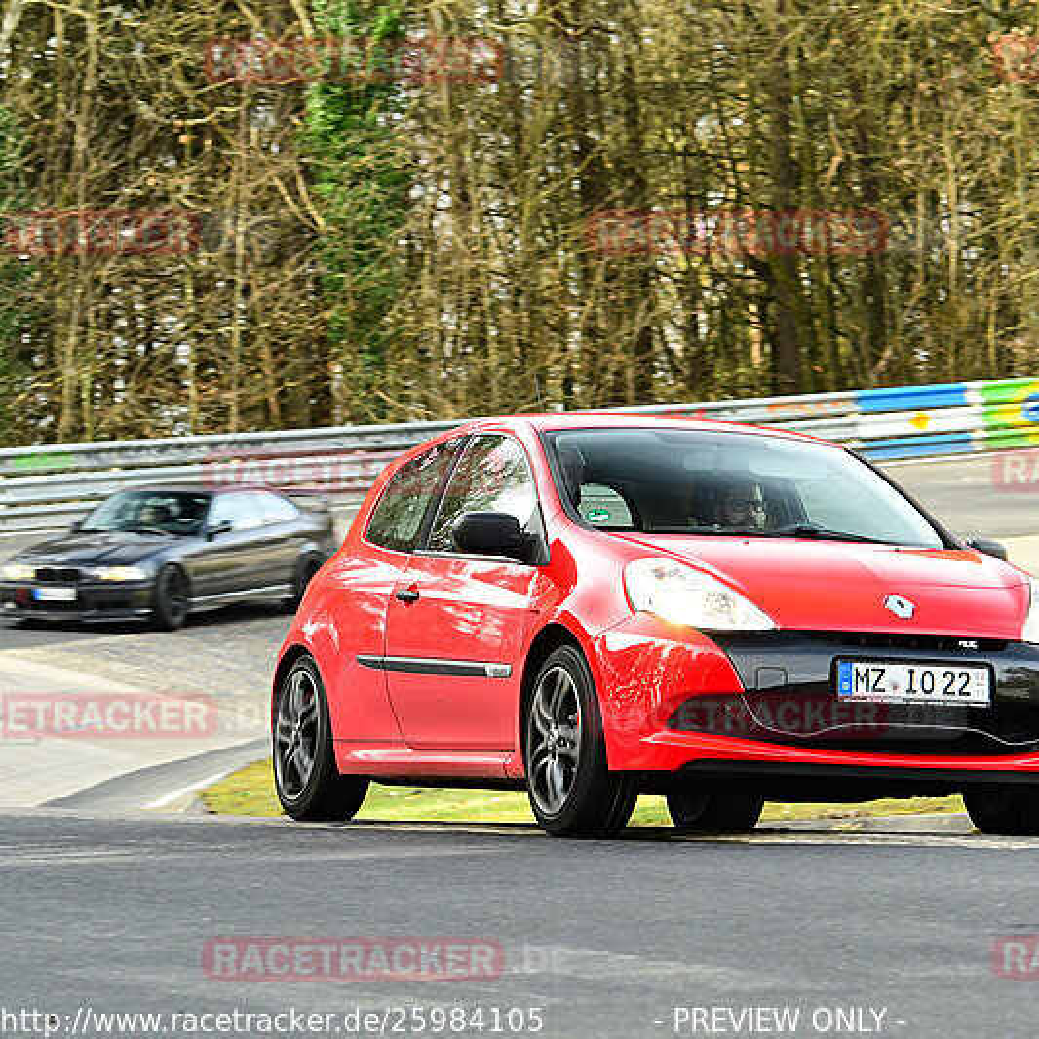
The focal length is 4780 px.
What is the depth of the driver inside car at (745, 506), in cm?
1807.8
